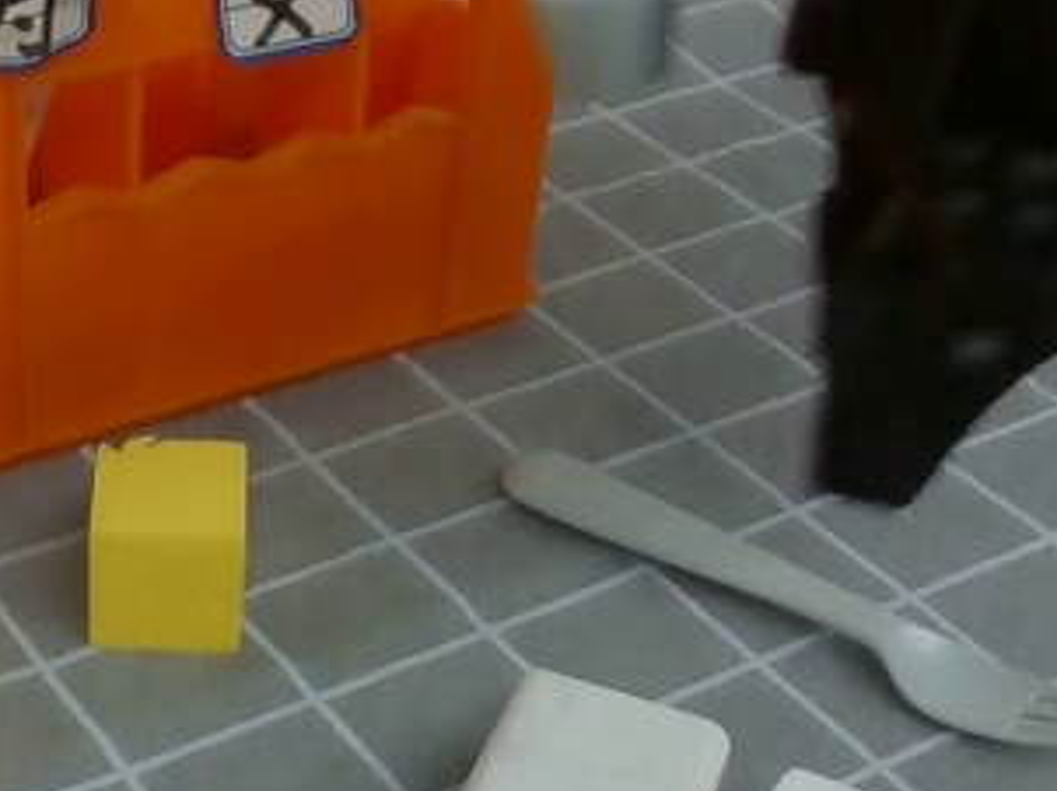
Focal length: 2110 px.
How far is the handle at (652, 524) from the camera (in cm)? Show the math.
True span ~ 10.4 cm
Edges: (510, 468), (893, 621)
Span in pixels = sqrt((893 - 510)**2 + (621 - 468)**2) = 412 px
Depth = focal length * true span / span in pixels = 2110 * 10.4 / 412 = 53.3 cm
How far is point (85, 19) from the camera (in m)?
0.473
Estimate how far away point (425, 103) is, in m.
0.551
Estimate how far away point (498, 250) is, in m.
0.591
